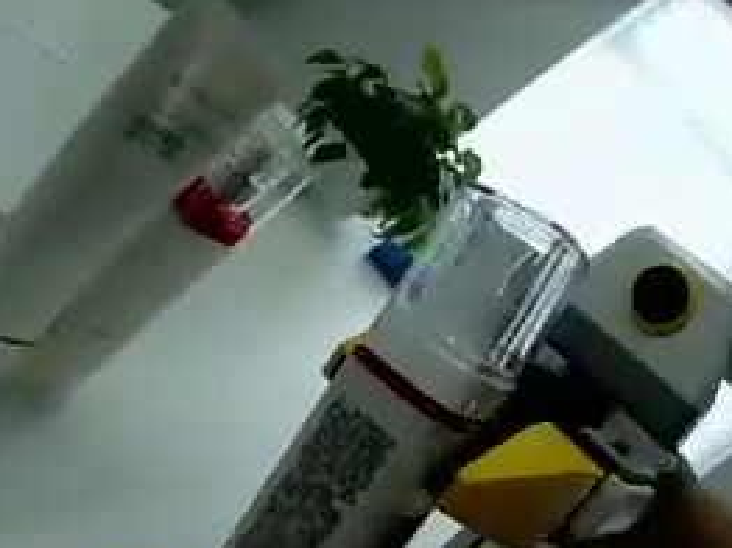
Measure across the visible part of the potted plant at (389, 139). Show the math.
Real size ≈ 30.7 cm
Edge pixels: (386, 73), (394, 238)
Size in the image = √((394 − 386)² + (238 − 73)²) = 165 px
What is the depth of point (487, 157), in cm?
250.0
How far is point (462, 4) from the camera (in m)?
2.58
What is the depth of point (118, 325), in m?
0.25
